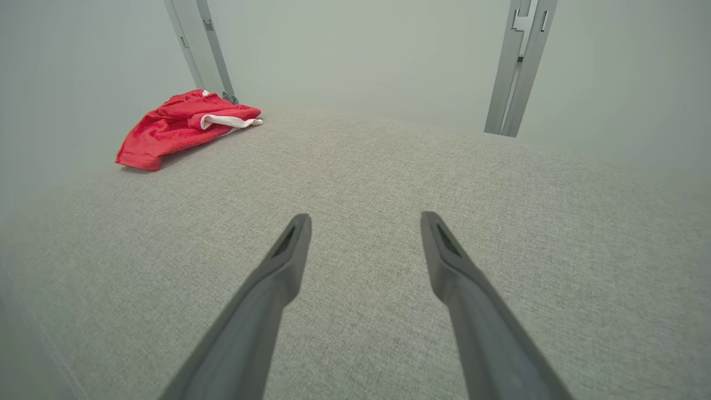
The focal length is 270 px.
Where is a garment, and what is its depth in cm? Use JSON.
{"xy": [177, 127], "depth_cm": 43.0}
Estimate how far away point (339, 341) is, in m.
0.17
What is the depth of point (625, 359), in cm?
14.6
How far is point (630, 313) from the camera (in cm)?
16.4
